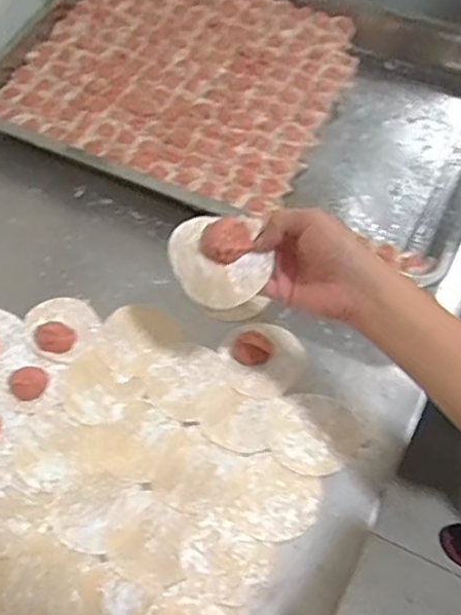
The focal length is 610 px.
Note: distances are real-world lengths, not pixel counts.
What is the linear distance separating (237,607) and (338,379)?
0.239 meters

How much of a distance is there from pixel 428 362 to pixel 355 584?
0.944 m

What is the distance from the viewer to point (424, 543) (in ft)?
4.108

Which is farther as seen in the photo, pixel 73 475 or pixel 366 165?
pixel 366 165

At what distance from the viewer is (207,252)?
1.634 ft

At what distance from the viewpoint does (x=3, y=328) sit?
619 mm

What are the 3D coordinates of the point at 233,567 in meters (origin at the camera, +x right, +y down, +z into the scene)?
(0.003, 0.223, 0.496)

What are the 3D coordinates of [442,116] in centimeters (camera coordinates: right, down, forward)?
(25.1, -22.1, 78.8)

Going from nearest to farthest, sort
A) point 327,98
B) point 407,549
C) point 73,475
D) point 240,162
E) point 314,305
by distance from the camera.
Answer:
point 314,305
point 73,475
point 240,162
point 327,98
point 407,549

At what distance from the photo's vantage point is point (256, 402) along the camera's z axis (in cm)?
58.0

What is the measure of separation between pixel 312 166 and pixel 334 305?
1.018 ft

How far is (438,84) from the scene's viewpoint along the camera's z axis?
829mm

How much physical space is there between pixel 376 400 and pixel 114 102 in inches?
18.24

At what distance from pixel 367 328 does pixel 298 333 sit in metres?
0.168

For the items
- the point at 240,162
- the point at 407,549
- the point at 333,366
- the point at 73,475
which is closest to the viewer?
the point at 73,475

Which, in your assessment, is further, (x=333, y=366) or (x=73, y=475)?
(x=333, y=366)

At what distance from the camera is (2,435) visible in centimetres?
55.3

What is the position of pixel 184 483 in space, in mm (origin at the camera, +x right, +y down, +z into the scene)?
(-42, 161, 536)

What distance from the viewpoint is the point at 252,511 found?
521mm

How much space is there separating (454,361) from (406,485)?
3.143ft

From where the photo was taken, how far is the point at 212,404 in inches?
22.81

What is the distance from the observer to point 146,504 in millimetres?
523
